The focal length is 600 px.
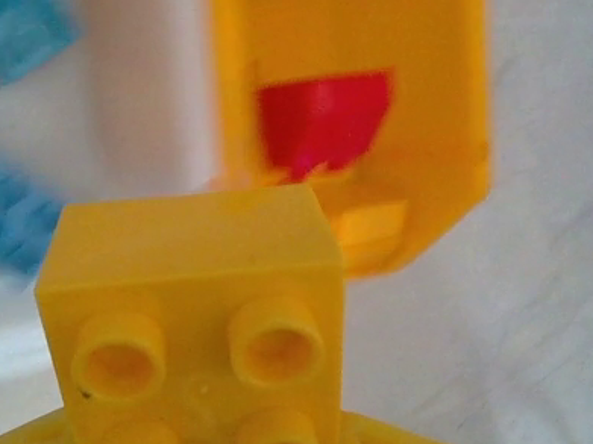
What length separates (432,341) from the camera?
357 mm

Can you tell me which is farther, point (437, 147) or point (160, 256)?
point (437, 147)

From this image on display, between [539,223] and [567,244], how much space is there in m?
0.037

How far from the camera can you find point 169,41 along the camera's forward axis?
0.789ft

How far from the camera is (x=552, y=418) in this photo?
1.442 ft

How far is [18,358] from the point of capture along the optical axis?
21.7 cm

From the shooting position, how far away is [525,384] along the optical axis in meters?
0.415

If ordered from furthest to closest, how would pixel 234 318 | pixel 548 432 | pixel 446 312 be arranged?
1. pixel 548 432
2. pixel 446 312
3. pixel 234 318

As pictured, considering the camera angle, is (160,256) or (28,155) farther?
(28,155)

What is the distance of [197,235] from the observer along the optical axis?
0.068m

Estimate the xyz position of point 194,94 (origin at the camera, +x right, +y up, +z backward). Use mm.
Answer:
(-44, 54, -249)

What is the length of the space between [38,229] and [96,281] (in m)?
0.152

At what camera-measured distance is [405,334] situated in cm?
34.3

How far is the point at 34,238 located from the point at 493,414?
12.50 inches

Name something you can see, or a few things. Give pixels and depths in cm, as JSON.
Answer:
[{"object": "yellow brick", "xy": [191, 306], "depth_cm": 6.2}]

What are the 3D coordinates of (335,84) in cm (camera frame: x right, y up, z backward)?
(1.1, 4.2, -18.4)

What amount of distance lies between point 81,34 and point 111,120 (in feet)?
0.114

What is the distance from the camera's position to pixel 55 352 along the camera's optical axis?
62mm
